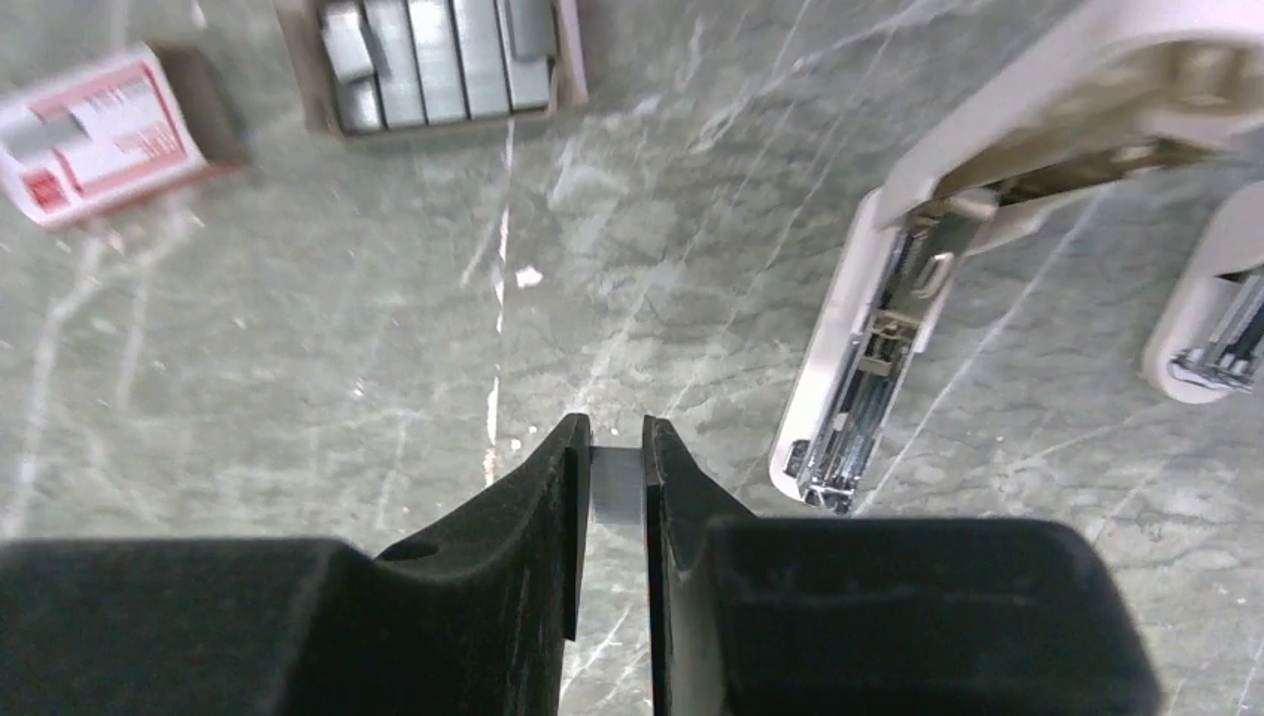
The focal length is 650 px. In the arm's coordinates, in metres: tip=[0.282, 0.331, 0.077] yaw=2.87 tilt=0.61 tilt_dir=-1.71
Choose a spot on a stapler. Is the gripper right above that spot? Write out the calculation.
Stapler: pixel (1126, 100)
Spot straight below the gripper: (647, 354)
Error right in the picture ≈ 0.080 m
Error up in the picture ≈ 0.069 m
Picture right, in the arm's axes = (cos(yaw), sin(yaw)) = (cos(2.87), sin(2.87)) = (-0.963, 0.268)
Picture up, in the arm's axes = (-sin(yaw), cos(yaw)) = (-0.268, -0.963)
Move = error right · picture right + error up · picture up = 0.080 · (-0.963, 0.268) + 0.069 · (-0.268, -0.963) = (-0.096, -0.045) m
Goal = tip + move = (0.282, 0.331) + (-0.096, -0.045) = (0.186, 0.286) m
Length of the move = √((-0.096)² + (-0.045)²) = 0.106 m
Lined up (within 0.02 m)? 0.106 ≥ 0.02, so no
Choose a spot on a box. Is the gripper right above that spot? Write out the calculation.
Box: pixel (117, 133)
Spot straight below the gripper: (647, 354)
Error right in the picture ≈ -0.161 m
Error up in the picture ≈ 0.071 m
Picture right, in the arm's axes = (cos(yaw), sin(yaw)) = (cos(2.87), sin(2.87)) = (-0.963, 0.268)
Picture up, in the arm's axes = (-sin(yaw), cos(yaw)) = (-0.268, -0.963)
Move = error right · picture right + error up · picture up = -0.161 · (-0.963, 0.268) + 0.071 · (-0.268, -0.963) = (0.136, -0.112) m
Goal = tip + move = (0.282, 0.331) + (0.136, -0.112) = (0.418, 0.219) m
Length of the move = √(0.136² + (-0.112)²) = 0.176 m
Lined up (within 0.02 m)? 0.176 ≥ 0.02, so no
